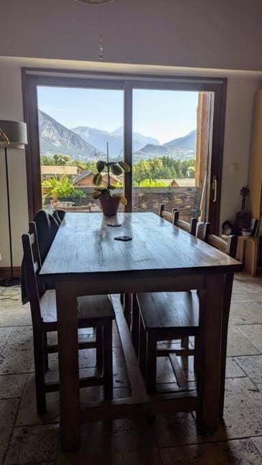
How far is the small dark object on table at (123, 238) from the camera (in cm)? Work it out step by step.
Endpoints: (113, 238), (132, 238)
Actual span ~ 10.5 cm
Apparent span = 132 - 113 = 19 px
Focal length ~ 330 px
Depth = focal length * actual span / apparent span = 330 * 10.5 / 19 = 182.4 cm
